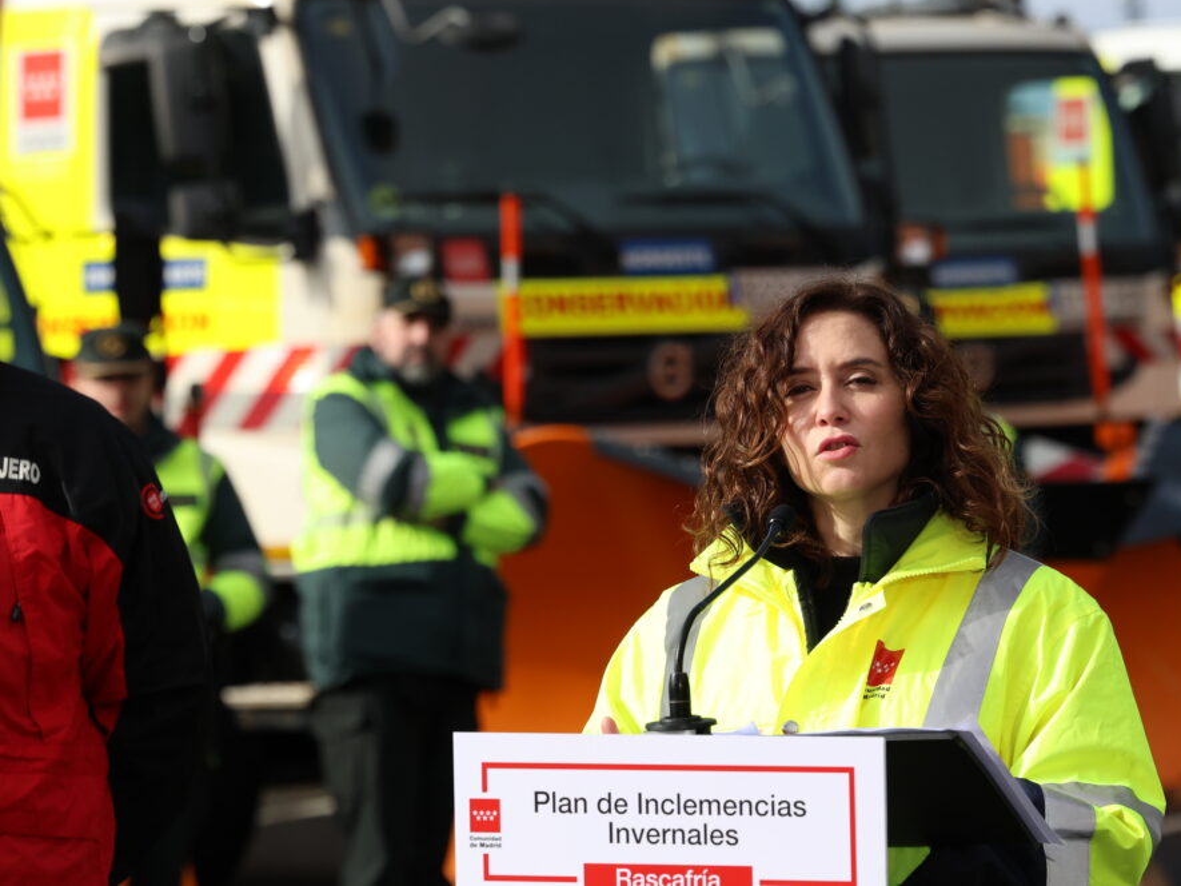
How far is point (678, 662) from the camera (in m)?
6.129
